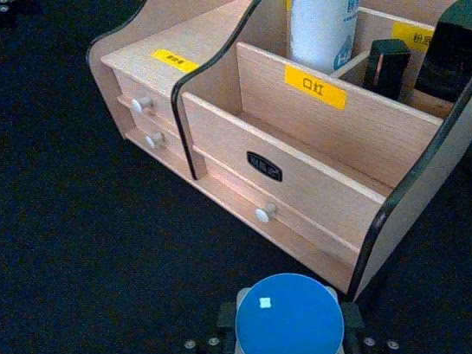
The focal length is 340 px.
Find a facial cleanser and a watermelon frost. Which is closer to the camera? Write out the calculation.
Facial cleanser: pixel (320, 29), depth ≈ 21.5 cm
Watermelon frost: pixel (290, 323), depth ≈ 14.3 cm
Depths: 14.3 < 21.5
Answer: watermelon frost
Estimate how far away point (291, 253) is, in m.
0.25
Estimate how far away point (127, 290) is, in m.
0.24
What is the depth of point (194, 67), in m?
0.27
